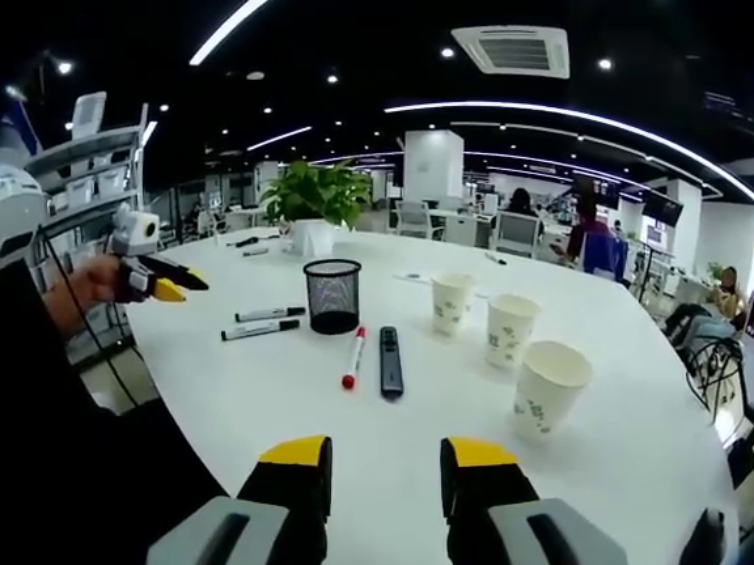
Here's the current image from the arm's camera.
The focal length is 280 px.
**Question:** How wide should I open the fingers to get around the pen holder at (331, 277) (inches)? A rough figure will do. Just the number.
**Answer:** 3

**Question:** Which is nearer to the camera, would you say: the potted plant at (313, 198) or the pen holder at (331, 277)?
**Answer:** pen holder

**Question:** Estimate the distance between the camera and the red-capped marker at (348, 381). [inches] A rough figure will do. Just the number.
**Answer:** 12

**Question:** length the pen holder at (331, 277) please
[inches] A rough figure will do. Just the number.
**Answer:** 5

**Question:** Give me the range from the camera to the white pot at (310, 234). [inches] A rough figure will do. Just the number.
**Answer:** 34

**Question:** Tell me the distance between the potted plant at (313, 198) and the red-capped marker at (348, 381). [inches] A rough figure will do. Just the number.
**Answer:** 26

